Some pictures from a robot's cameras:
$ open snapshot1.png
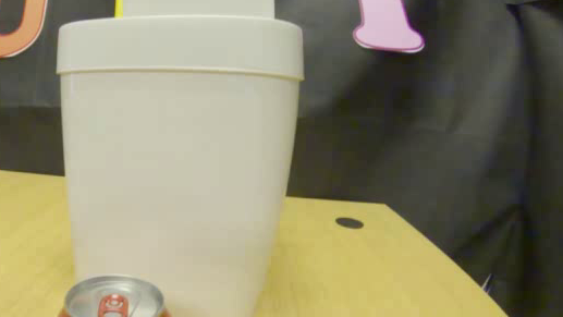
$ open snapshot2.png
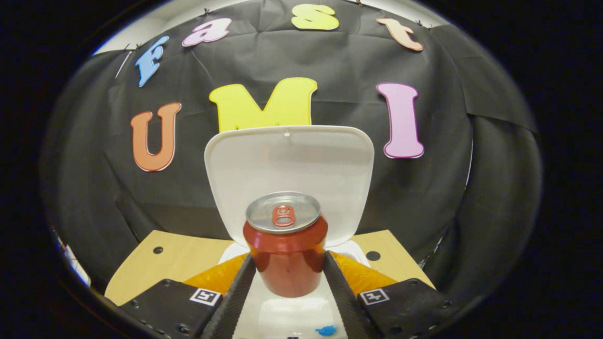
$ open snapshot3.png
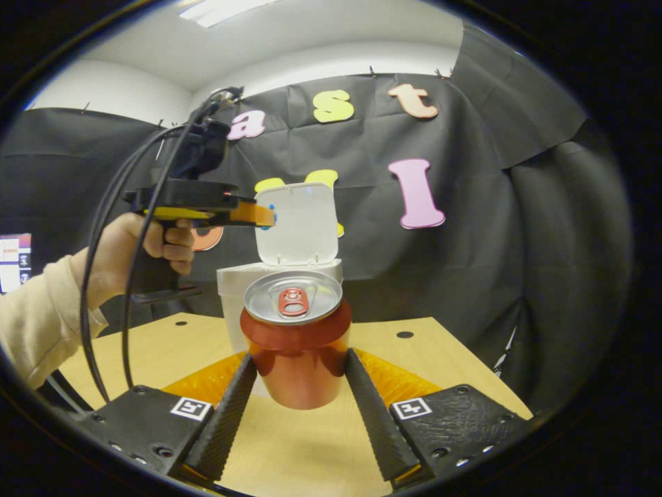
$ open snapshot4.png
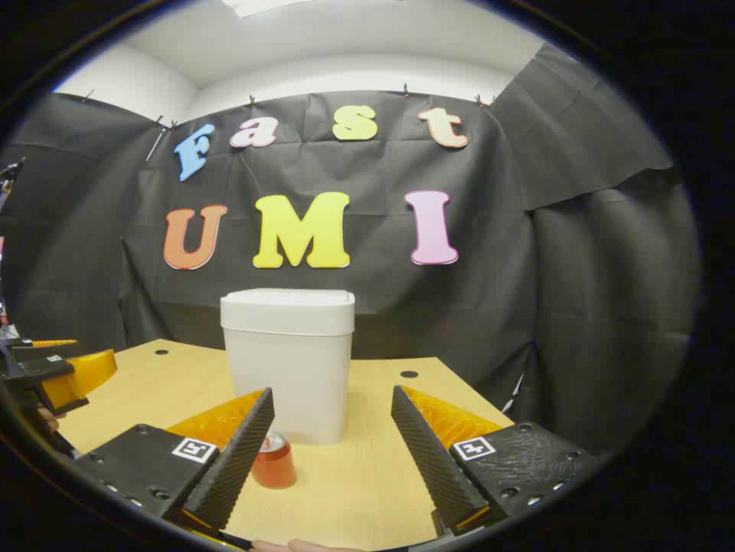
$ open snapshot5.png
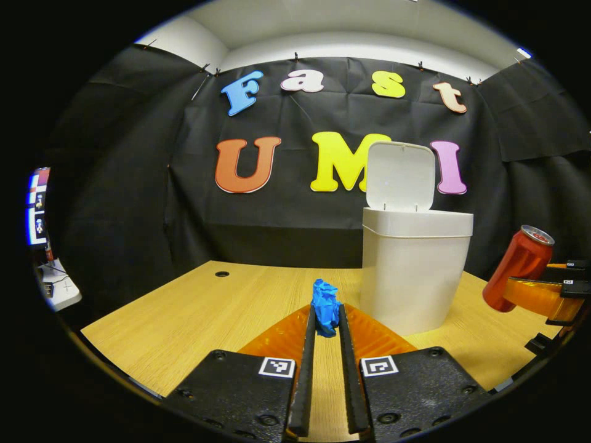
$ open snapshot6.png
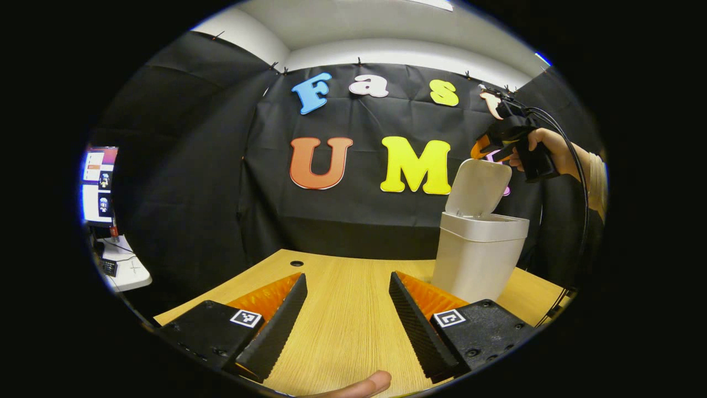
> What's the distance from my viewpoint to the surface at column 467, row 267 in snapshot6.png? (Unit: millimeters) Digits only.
261
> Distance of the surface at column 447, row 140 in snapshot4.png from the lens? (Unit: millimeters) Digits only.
824
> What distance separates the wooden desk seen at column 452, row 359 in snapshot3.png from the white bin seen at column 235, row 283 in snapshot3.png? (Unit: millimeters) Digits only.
528
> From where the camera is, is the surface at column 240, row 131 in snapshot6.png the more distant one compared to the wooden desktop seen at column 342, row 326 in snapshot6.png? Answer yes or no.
Yes
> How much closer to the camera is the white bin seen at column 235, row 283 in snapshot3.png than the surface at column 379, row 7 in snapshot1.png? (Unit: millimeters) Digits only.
385
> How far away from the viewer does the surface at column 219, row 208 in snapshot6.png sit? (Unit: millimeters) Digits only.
602
